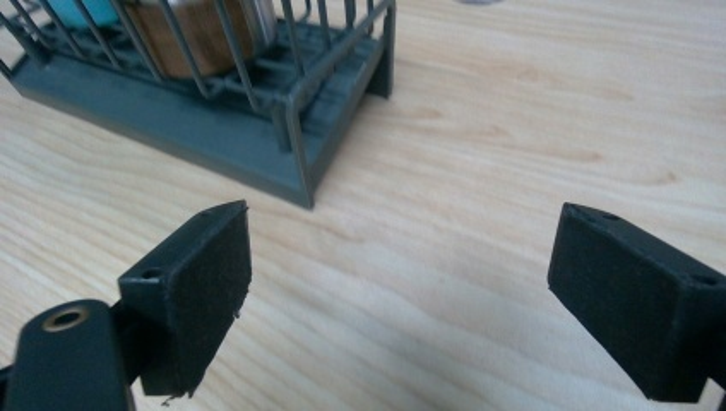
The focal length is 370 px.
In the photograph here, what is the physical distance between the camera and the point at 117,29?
0.668 ft

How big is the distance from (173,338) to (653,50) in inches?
12.24

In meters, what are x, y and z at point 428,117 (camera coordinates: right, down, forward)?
(0.038, -0.051, 0.210)

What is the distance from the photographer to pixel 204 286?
0.232 ft

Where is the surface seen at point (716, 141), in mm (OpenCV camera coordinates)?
(181, -33, 188)

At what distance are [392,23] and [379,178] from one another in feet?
0.26

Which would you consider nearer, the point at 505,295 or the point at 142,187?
the point at 505,295

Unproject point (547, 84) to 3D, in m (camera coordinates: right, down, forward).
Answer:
(0.112, -0.074, 0.223)

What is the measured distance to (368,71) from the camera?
0.19 metres

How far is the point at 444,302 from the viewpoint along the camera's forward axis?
144 millimetres

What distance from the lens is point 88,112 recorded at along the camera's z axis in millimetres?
214

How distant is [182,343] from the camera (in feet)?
0.21

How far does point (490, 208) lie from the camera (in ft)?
0.56

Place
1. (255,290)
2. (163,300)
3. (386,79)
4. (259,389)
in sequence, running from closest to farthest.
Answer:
1. (163,300)
2. (259,389)
3. (255,290)
4. (386,79)

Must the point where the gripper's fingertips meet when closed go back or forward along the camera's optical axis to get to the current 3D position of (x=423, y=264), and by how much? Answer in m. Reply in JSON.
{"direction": "forward", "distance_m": 0.042}

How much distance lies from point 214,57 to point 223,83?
1.1cm

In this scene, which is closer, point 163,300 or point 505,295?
point 163,300

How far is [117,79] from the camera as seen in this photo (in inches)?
8.41

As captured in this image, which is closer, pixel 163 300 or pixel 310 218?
pixel 163 300

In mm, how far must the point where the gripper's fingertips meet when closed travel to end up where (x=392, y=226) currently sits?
55

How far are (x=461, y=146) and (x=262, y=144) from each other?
101mm

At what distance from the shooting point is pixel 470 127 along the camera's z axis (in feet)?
0.67

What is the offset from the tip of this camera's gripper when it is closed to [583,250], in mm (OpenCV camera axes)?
(39, 1, -32)

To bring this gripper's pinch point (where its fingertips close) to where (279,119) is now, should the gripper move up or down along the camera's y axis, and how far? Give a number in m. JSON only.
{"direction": "up", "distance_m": 0.046}

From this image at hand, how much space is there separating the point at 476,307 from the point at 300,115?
116mm

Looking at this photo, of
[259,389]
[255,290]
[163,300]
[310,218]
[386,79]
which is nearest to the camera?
[163,300]

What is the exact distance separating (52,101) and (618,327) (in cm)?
30.1
